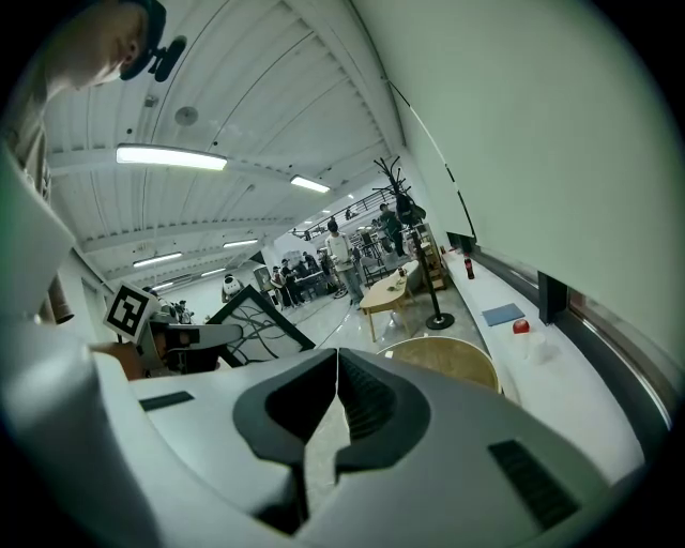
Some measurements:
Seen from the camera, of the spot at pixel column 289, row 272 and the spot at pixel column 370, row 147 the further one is the spot at pixel column 289, row 272.
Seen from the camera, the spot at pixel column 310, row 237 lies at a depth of 5.0 meters.
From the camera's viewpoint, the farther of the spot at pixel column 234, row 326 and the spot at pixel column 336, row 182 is the spot at pixel column 336, row 182.
